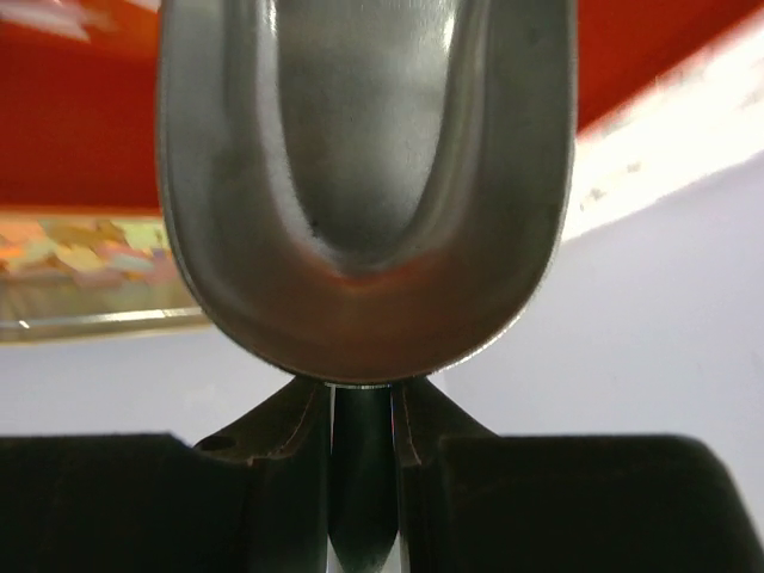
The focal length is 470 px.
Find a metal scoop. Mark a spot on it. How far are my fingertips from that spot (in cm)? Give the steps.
Where the fingertips would meet: pixel (366, 351), depth ≈ 14.9 cm
Metal scoop: pixel (364, 154), depth ≈ 11.2 cm
Forward = object depth - fingertip depth = 11.2 - 14.9 = -3.7 cm
Right of the fingertips ≈ 0.1 cm
Down from the fingertips ≈ -5.2 cm
Total distance = √(forward² + right² + down²) = √((-3.7)² + 0.1² + (-5.2)²) = 6.4 cm
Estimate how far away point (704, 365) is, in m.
0.43
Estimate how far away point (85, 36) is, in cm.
13.8
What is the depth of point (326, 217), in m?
0.12
